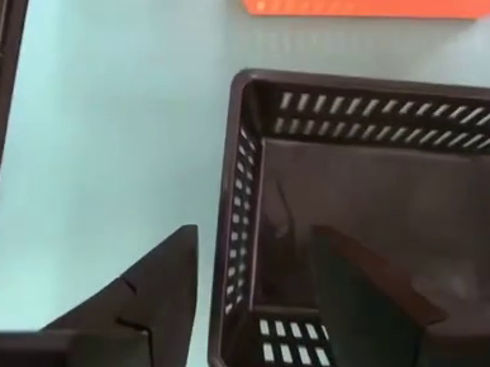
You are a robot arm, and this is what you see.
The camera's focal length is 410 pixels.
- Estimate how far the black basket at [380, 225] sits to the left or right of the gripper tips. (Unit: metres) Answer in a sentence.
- The lateral move that lines the hand up with the black basket at [380, 225] is 0.063 m to the right.
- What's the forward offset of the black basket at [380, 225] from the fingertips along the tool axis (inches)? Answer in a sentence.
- Looking down the gripper's axis, the fingertips are behind the black basket at [380, 225] by 3.1 in.
